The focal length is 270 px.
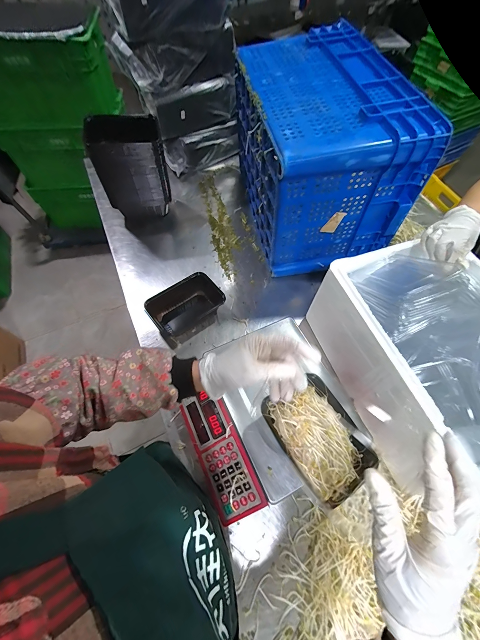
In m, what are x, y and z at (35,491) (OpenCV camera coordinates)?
(-0.158, 0.132, 0.209)

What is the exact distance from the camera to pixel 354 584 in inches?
17.88

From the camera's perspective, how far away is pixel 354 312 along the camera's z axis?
53.5 cm

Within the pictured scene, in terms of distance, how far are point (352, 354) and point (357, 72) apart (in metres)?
0.634

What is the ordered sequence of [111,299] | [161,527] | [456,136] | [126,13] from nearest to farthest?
[161,527] → [126,13] → [111,299] → [456,136]

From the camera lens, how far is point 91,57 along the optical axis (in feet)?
3.662

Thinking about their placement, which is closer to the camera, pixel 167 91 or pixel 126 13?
pixel 126 13

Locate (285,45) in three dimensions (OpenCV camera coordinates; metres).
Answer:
(0.123, -0.737, 0.727)

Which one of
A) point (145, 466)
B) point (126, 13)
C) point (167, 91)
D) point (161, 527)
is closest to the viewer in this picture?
point (161, 527)

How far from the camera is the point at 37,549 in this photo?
0.626 ft

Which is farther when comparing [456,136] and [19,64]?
[456,136]

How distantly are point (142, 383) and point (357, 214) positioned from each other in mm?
609

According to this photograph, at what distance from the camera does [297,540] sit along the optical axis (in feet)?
1.656

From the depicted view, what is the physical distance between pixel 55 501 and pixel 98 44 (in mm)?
1739

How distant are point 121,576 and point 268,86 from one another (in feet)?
2.814

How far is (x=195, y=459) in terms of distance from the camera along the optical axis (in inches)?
22.26

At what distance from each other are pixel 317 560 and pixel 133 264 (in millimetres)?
816

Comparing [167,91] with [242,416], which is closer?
[242,416]

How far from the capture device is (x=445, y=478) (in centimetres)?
22.6

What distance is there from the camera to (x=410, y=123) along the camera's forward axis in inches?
20.08

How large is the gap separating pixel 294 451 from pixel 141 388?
0.849 ft

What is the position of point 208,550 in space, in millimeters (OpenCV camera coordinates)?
(-36, 270, 316)

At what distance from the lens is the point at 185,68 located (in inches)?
31.75
